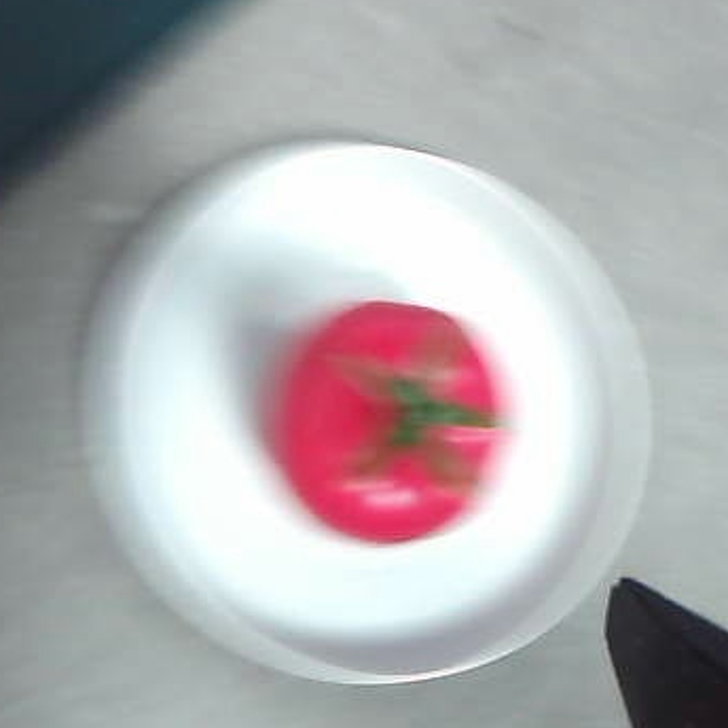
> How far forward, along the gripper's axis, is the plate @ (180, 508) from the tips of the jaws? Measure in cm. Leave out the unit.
19.3
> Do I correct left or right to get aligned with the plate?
left
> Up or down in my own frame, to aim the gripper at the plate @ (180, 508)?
down
